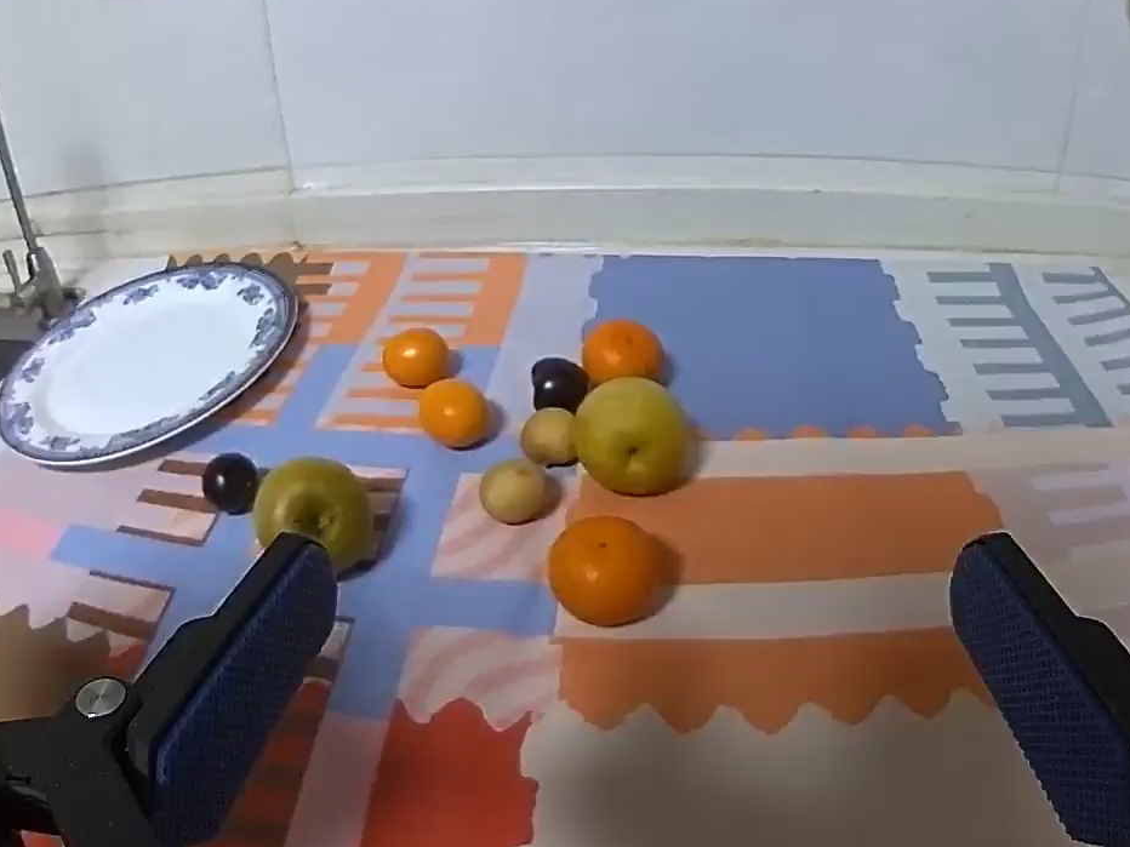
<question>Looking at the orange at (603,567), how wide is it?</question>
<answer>42 mm</answer>
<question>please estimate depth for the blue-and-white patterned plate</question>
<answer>407 mm</answer>
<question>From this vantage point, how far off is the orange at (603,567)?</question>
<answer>245 mm</answer>
